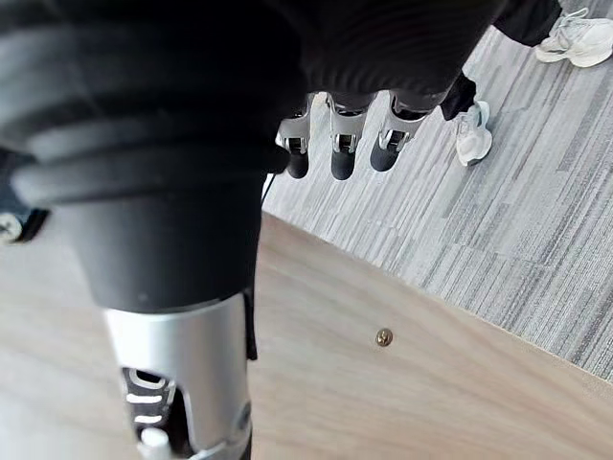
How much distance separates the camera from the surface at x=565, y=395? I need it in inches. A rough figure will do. 8in
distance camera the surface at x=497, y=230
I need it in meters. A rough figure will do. 0.80m
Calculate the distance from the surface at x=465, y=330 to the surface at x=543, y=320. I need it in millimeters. 636mm
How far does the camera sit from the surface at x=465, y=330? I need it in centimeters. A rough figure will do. 18cm
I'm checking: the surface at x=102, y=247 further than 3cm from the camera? yes
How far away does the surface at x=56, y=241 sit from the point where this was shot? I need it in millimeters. 117mm
